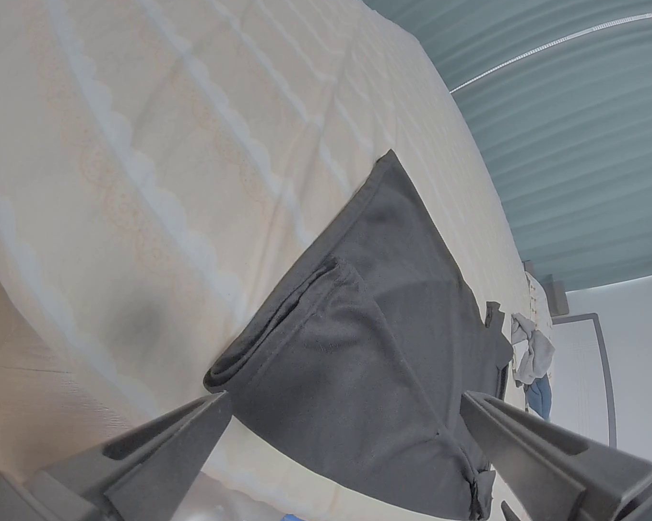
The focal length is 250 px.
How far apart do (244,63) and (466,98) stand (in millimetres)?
1537

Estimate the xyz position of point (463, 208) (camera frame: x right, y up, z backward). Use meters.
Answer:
(0.307, 0.122, -0.507)

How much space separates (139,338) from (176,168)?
0.094 m

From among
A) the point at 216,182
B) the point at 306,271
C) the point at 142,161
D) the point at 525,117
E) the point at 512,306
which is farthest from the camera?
the point at 525,117

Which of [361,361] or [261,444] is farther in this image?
[361,361]

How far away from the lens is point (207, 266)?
131 millimetres

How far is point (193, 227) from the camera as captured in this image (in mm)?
130

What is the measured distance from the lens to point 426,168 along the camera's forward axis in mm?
402

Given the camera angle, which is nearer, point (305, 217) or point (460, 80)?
point (305, 217)

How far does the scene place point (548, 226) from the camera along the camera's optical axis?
1308mm

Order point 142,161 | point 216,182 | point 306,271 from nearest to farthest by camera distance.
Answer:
point 142,161, point 216,182, point 306,271

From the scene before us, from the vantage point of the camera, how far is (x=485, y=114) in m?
1.168

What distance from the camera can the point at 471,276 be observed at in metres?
0.440

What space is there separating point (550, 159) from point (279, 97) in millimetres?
1703

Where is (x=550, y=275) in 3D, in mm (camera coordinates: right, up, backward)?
(1766, -90, -1506)

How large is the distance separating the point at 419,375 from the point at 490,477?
0.391m

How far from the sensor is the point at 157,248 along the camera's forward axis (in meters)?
0.115

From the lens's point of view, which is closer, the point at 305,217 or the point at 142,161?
the point at 142,161

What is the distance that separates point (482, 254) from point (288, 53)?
57.4cm

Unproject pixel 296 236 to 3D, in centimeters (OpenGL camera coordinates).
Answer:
(-2.1, 1.7, -17.9)

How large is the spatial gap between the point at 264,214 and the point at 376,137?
215 millimetres

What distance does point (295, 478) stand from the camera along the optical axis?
130 mm

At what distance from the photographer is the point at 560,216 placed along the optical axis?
4.013ft
